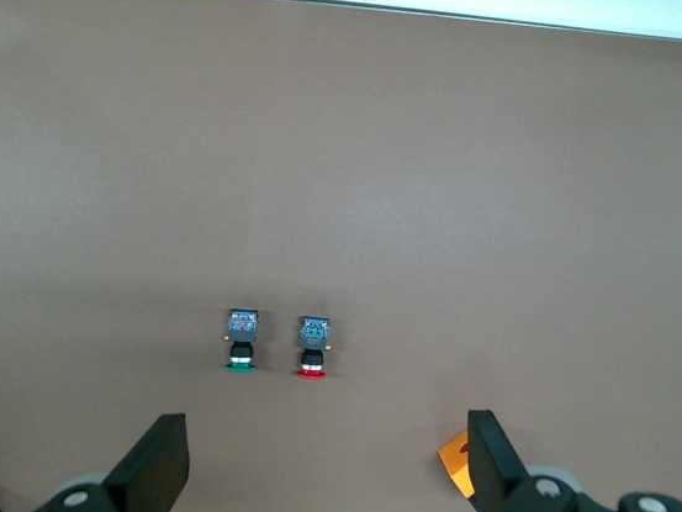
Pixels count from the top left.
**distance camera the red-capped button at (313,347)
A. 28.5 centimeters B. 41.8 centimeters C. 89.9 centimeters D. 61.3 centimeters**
D. 61.3 centimeters

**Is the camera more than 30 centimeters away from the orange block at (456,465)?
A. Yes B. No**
A. Yes

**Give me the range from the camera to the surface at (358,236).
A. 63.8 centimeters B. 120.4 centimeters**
A. 63.8 centimeters

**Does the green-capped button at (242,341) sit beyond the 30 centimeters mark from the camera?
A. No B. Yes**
B. Yes

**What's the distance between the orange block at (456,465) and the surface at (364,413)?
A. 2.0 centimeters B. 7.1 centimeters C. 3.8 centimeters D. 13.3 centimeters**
D. 13.3 centimeters

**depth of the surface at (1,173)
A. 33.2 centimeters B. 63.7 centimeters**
B. 63.7 centimeters

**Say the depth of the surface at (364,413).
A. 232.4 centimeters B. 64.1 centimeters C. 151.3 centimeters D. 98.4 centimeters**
B. 64.1 centimeters

